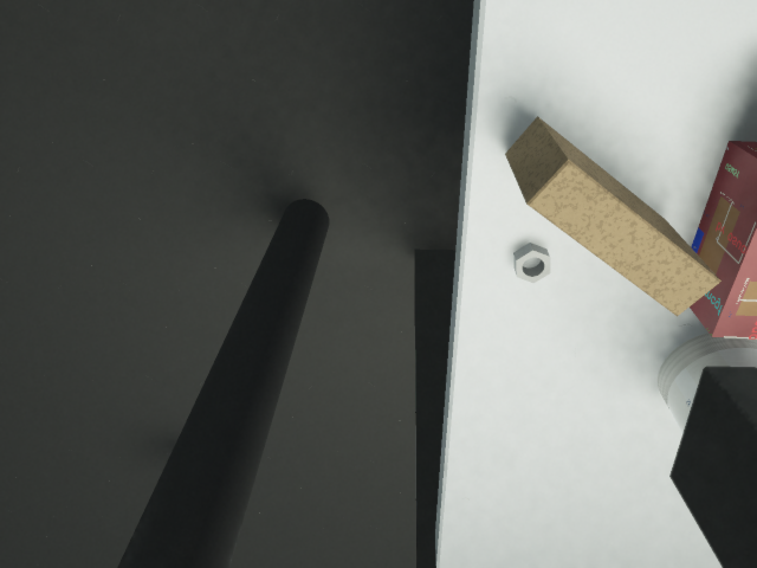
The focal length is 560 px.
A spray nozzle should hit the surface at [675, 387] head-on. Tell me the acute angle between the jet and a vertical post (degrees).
90°.
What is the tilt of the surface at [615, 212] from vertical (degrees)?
90°.
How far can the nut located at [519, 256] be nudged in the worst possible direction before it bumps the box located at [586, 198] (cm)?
2.3 cm.
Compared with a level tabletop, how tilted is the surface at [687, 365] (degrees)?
89°.
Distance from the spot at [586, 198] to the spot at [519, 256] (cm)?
7.3 cm.
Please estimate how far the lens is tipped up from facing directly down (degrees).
31°.
